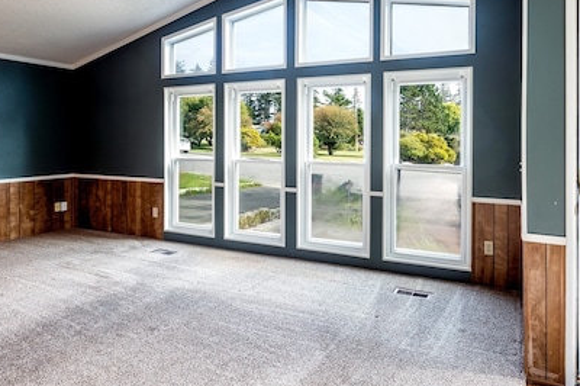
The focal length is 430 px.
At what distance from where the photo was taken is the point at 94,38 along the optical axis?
5.55 metres

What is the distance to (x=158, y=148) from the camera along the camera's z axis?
18.8ft

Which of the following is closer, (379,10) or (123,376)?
(123,376)

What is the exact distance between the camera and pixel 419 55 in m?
3.86

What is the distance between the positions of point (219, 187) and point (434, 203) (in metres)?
2.51

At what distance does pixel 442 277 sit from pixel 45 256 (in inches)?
167

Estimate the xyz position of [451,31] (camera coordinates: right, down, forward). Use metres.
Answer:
(1.49, -1.49, 3.73)

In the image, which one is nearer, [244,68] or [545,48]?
[545,48]

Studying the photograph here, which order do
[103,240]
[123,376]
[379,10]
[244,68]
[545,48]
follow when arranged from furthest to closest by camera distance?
[103,240] > [244,68] > [379,10] > [123,376] > [545,48]

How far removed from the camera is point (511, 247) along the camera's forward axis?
3647mm

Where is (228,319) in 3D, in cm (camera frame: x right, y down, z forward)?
(-42, 88, 324)

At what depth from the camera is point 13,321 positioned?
3345 mm

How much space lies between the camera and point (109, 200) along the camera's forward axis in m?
6.28

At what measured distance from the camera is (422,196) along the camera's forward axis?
4076 mm

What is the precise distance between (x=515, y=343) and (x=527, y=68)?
5.60 feet

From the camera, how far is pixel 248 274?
4.26m

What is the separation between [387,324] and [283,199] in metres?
2.05

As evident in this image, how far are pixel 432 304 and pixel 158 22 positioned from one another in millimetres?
4591

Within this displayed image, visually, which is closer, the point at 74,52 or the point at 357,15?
the point at 357,15

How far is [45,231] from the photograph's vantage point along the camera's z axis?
6336 mm

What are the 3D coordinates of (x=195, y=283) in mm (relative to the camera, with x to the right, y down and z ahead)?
(-827, 787, 4065)

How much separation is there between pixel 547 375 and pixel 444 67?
254cm

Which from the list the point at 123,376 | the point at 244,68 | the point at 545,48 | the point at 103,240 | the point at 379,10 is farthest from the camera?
the point at 103,240
